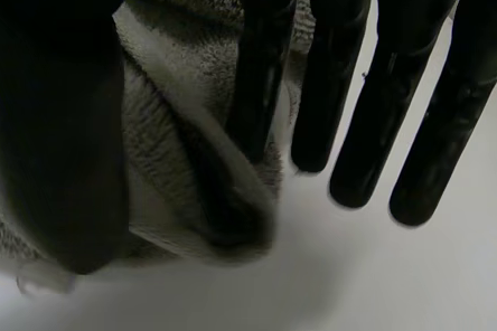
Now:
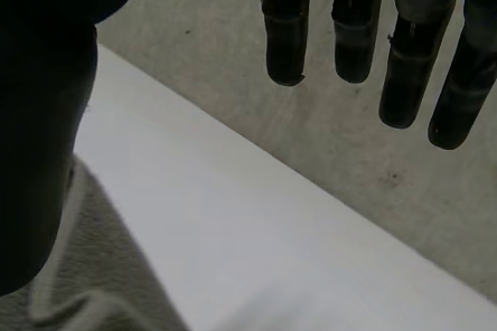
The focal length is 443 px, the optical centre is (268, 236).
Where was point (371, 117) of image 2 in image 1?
out of view
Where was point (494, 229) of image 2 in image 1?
out of view
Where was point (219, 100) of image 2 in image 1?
out of view
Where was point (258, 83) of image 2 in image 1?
out of view
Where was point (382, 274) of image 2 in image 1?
out of view
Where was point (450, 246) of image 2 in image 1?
out of view
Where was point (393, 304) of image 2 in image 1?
out of view
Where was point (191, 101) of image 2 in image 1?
out of view
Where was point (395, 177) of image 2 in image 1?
out of view
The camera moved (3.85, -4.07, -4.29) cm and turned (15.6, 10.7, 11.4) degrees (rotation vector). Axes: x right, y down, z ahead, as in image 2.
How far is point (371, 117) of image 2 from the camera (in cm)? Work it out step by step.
In image 1: out of view, so can't triangulate
Depth by eye ≈ 64.1 cm
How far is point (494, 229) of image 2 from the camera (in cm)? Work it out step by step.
In image 1: out of view, so can't triangulate
Depth by eye ≈ 60.3 cm
